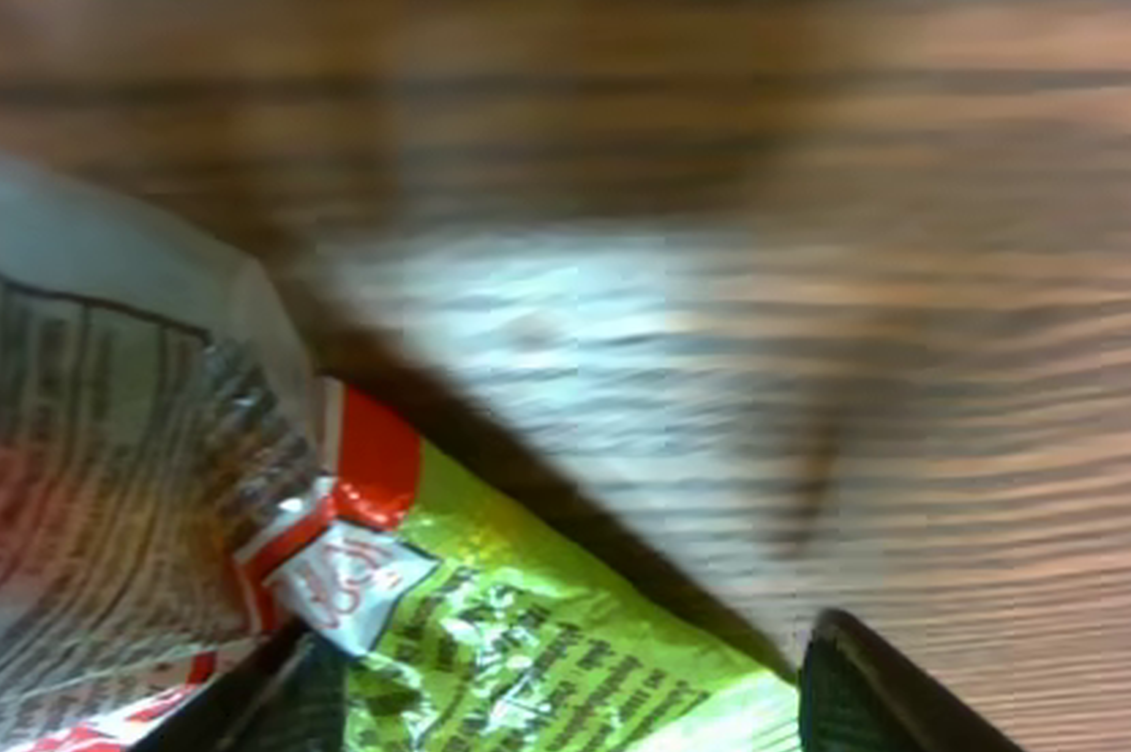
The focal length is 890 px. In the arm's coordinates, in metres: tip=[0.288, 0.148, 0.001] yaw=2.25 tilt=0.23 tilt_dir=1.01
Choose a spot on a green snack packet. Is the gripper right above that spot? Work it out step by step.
Green snack packet: at (551, 707)
Where the gripper would land: (565, 623)
Gap right in the picture: about -0.002 m
Gap up in the picture: about -0.015 m
Picture right, in the arm's axes = (cos(yaw), sin(yaw)) = (cos(2.25), sin(2.25)) = (-0.628, 0.778)
Picture up, in the arm's axes = (-sin(yaw), cos(yaw)) = (-0.778, -0.628)
Move = gap right * picture right + gap up * picture up = -0.002 * (-0.628, 0.778) + (-0.015) * (-0.778, -0.628) = (0.013, 0.008) m
Goal = tip + move = (0.288, 0.148) + (0.013, 0.008) = (0.301, 0.156) m
Length of the move = sqrt(0.013^2 + 0.008^2) = 0.015 m
Lined up (within 0.02 m)? 0.015 < 0.02, so yes
